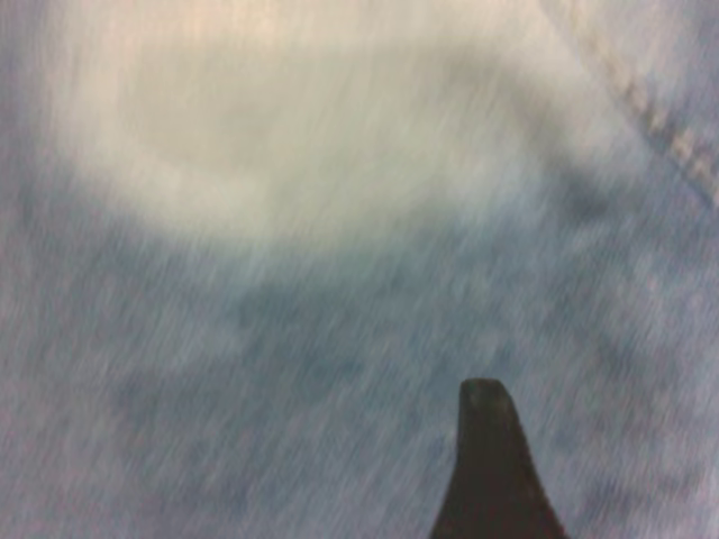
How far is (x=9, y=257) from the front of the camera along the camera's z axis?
0.592 feet

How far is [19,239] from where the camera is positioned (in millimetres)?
179

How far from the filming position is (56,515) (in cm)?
18.2

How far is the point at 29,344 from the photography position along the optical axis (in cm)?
18.0

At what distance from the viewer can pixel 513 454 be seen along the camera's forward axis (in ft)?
0.324

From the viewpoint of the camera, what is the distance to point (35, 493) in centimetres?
18.2

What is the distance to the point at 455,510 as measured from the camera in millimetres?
86

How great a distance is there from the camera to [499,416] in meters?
0.110

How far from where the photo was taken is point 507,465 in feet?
0.314
